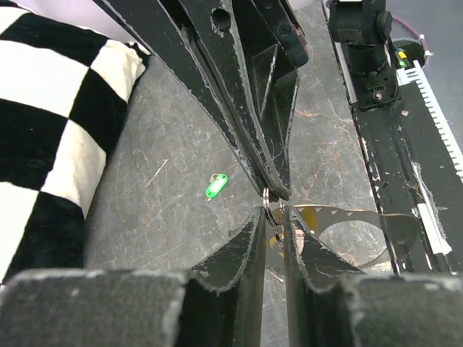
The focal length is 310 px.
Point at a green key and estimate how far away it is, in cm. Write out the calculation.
Location: (217, 186)
Endpoints: (209, 200), (222, 173)
Span in the image = √((222 − 209)² + (200 − 173)²) = 30 px
Physical span ≈ 5.2 cm
Depth = focal length × physical span / span in the image = 310 × 5.2 / 30 = 53.7 cm
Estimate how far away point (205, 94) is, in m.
0.138
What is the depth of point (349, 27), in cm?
46.0
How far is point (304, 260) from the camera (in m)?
0.084
